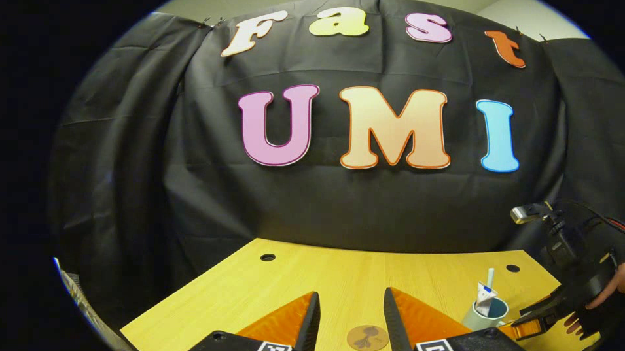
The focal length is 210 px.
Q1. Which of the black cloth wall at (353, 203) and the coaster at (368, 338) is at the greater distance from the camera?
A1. the black cloth wall

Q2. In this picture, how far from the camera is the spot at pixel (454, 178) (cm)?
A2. 56.0 centimetres

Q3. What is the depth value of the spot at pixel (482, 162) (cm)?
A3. 52.4 centimetres

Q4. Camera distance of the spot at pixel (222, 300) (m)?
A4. 0.384 metres

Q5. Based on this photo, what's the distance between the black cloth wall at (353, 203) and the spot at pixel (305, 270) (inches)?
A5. 11.2 inches

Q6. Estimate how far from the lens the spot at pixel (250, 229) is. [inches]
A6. 30.5 inches

